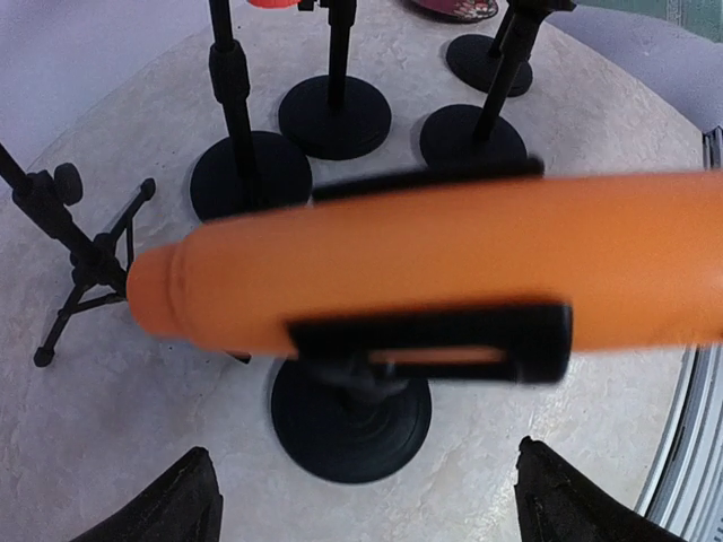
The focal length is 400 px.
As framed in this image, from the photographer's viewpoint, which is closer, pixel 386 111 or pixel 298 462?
pixel 298 462

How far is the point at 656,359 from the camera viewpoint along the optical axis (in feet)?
1.017

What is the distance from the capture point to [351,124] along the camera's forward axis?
36.2cm

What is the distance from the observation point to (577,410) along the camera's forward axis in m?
0.286

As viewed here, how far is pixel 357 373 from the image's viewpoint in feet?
0.216

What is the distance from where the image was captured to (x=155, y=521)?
61 mm

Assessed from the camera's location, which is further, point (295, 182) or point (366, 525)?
point (295, 182)

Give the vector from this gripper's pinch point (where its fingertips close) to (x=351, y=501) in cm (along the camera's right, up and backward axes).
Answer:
(-0.9, -11.0, -15.3)

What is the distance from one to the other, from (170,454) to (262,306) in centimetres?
25.5

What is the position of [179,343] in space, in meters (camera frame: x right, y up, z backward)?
(-0.140, -0.055, -0.280)

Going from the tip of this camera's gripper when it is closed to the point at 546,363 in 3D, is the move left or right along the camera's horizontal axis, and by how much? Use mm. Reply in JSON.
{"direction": "right", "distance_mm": 26}

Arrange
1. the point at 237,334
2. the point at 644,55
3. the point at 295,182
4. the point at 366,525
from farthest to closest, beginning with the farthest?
1. the point at 644,55
2. the point at 295,182
3. the point at 366,525
4. the point at 237,334

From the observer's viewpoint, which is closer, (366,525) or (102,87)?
(366,525)

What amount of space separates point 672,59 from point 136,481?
92.7 centimetres

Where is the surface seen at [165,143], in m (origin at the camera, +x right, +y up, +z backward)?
(-0.199, 0.128, -0.355)

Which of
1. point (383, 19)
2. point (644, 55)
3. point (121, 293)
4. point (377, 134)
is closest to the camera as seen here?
point (121, 293)

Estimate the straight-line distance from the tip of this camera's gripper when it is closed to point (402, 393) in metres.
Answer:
0.184

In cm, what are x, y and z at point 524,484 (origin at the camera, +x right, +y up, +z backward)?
(4.2, -5.5, -8.8)

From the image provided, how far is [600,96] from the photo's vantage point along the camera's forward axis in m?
0.464

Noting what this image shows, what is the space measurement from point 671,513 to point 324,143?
19.12 inches

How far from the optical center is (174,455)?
24.7 centimetres

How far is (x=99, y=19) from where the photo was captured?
304 millimetres

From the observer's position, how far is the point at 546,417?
11.11 inches

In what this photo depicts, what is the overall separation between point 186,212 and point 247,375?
0.505 ft

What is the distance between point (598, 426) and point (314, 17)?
0.574 metres

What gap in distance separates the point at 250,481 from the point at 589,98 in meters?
0.590

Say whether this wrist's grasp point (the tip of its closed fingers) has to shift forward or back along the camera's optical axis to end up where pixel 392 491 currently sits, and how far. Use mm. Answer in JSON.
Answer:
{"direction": "forward", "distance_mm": 159}
